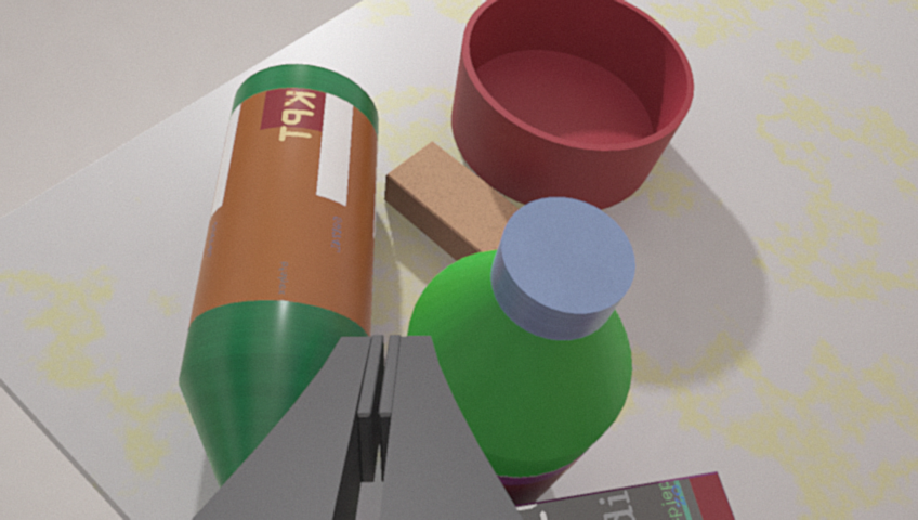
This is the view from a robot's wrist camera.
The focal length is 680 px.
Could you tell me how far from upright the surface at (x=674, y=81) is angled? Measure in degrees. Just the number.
1
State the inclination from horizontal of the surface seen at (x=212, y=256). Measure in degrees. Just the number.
50
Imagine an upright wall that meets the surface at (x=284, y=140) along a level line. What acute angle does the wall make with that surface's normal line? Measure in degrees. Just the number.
7
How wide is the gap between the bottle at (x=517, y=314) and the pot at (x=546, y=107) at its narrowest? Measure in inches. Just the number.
4.1
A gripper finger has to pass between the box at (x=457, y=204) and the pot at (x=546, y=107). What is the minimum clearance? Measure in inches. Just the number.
0.6
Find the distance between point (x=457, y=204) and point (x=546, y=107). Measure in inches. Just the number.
3.9
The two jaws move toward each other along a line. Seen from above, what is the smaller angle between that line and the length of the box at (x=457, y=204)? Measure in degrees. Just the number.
43
